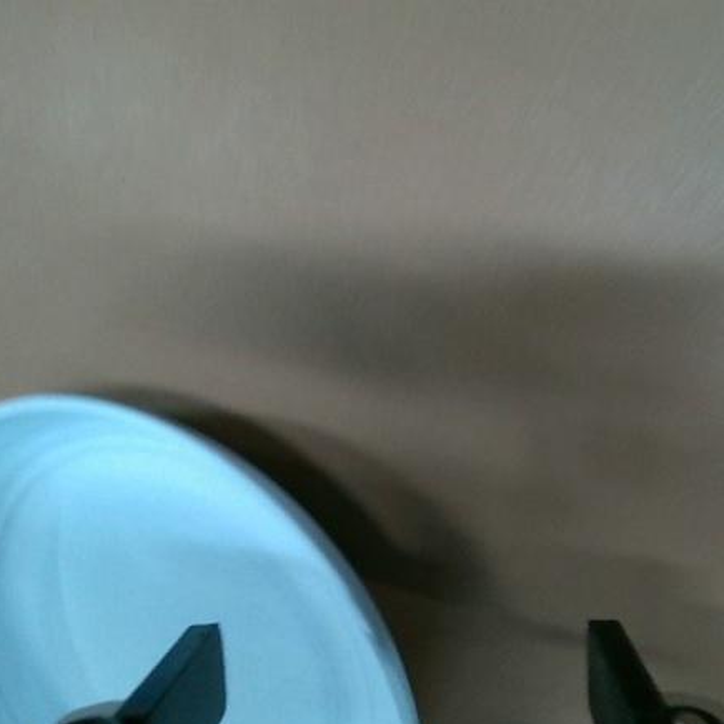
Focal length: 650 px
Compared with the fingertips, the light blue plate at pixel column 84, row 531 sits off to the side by 0.113 m left.
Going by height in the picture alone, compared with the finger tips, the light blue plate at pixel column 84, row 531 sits higher.
